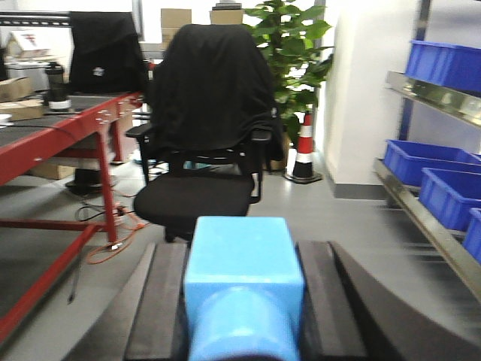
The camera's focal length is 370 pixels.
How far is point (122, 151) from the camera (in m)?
2.048
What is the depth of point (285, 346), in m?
0.079
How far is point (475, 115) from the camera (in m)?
1.343
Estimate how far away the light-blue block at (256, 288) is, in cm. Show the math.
Actual span ≈ 2.9 cm
Edges: (183, 288), (304, 288)
Apparent span = 304 - 183 = 121 px
Depth = focal length * actual span / apparent span = 370 * 2.9 / 121 = 8.9 cm
